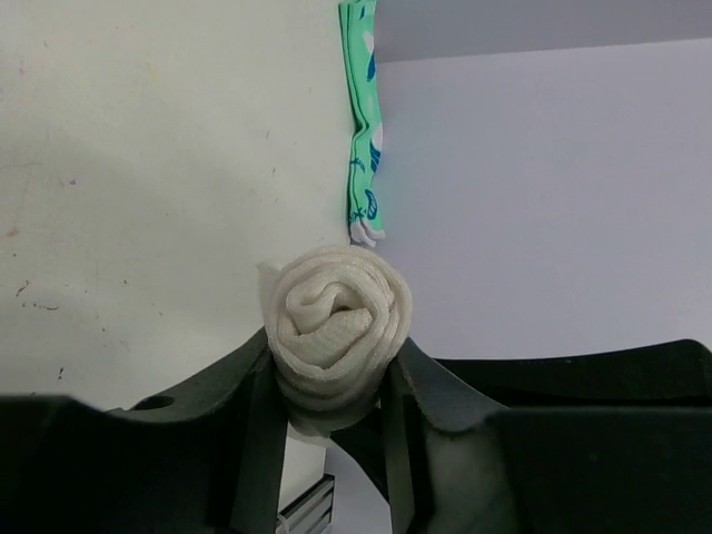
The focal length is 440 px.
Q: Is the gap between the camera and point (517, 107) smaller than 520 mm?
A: no
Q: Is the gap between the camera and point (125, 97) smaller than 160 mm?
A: no
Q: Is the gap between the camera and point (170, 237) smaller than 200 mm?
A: no
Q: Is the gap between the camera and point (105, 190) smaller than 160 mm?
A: no
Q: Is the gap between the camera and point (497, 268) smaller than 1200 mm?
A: yes
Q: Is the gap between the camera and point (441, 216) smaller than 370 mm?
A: no
